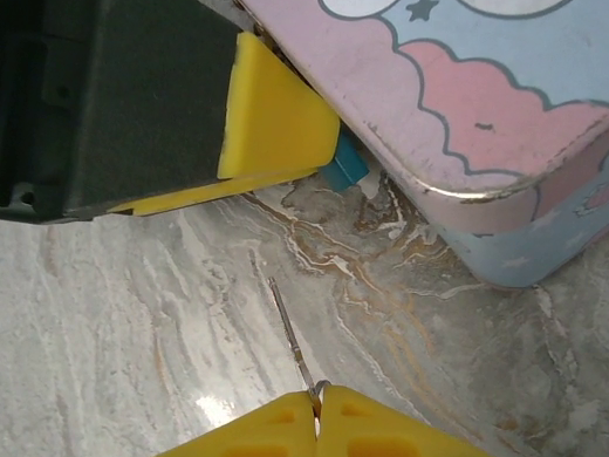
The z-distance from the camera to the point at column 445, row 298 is 14.6 centimeters.
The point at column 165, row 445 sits 17.4 centimeters from the camera.
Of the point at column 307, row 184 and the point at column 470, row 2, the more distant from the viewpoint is the point at column 307, row 184.
